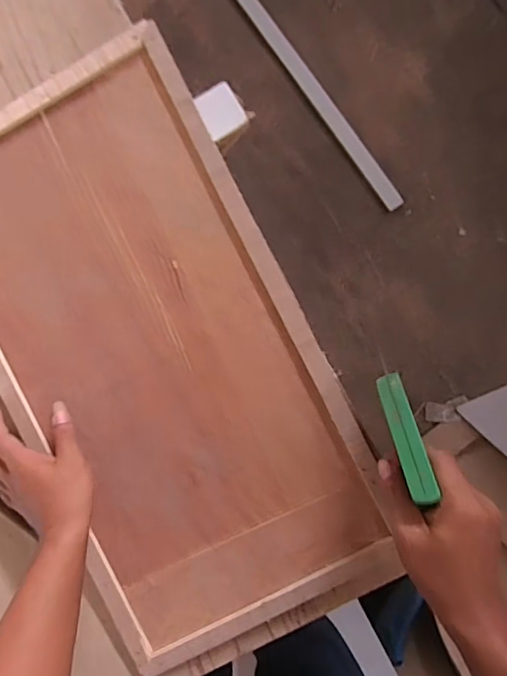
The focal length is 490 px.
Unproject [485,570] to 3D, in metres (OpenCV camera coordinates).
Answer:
(0.177, 0.179, 0.392)

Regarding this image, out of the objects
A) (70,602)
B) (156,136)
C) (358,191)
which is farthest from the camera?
(358,191)

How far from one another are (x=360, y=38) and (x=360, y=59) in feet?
0.202

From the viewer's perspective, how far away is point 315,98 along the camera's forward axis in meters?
1.265

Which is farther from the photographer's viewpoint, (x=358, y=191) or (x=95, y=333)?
(x=358, y=191)

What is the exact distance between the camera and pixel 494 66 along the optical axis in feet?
4.109

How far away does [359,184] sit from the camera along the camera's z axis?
1.255 m

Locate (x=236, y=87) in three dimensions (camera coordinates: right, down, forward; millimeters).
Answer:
(-48, -658, 1264)

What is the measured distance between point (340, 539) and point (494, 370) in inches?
34.58

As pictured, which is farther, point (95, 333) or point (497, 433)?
point (497, 433)

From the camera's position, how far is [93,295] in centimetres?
52.2

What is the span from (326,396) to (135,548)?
0.271 m

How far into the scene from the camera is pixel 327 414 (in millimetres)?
532

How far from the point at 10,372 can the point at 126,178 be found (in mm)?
254

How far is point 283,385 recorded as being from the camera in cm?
53.4

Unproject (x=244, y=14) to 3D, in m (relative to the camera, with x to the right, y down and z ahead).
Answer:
(-0.026, -0.861, 1.281)

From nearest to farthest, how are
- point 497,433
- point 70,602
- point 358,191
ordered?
1. point 70,602
2. point 497,433
3. point 358,191

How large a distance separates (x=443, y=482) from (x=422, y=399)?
0.899 meters

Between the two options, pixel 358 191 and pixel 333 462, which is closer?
pixel 333 462

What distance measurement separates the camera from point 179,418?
0.535m

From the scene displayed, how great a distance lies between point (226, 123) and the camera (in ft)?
1.735

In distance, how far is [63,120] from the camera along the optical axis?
516 mm

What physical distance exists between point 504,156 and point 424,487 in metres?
1.126
